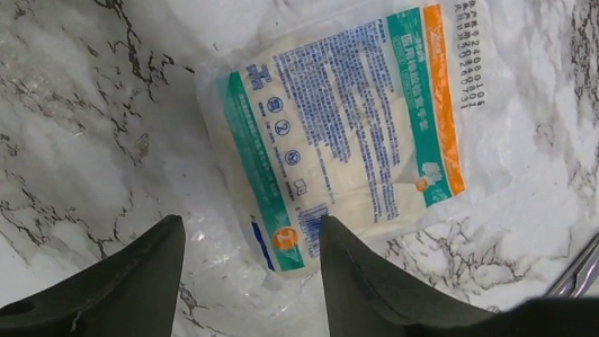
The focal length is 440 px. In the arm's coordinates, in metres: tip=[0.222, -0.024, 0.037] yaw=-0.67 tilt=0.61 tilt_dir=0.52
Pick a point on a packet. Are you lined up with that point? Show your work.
Packet: pixel (365, 118)
Where the gripper would land if lowered vertically: (240, 202)
Error right in the picture: about 0.048 m
Error up in the picture: about 0.029 m
Picture right, in the arm's axes = (cos(yaw), sin(yaw)) = (cos(-0.67), sin(-0.67)) = (0.784, -0.621)
Picture up, in the arm's axes = (-sin(yaw), cos(yaw)) = (0.621, 0.784)
Move = error right * picture right + error up * picture up = 0.048 * (0.784, -0.621) + 0.029 * (0.621, 0.784) = (0.056, -0.007) m
Target = tip + move = (0.222, -0.024) + (0.056, -0.007) = (0.278, -0.031) m
Length of the move = sqrt(0.056^2 + (-0.007)^2) = 0.056 m
Lined up (within 0.02 m)? 0.056 >= 0.02, so no
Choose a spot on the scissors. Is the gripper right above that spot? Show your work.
Scissors: pixel (586, 268)
Where the gripper would land if lowered vertically: (240, 202)
Error right in the picture: about 0.182 m
Error up in the picture: about -0.057 m
Picture right, in the arm's axes = (cos(yaw), sin(yaw)) = (cos(-0.67), sin(-0.67)) = (0.784, -0.621)
Picture up, in the arm's axes = (-sin(yaw), cos(yaw)) = (0.621, 0.784)
Move = error right * picture right + error up * picture up = 0.182 * (0.784, -0.621) + (-0.057) * (0.621, 0.784) = (0.107, -0.158) m
Target = tip + move = (0.222, -0.024) + (0.107, -0.158) = (0.329, -0.182) m
Length of the move = sqrt(0.107^2 + (-0.158)^2) = 0.191 m
Lined up (within 0.02 m)? 0.191 >= 0.02, so no
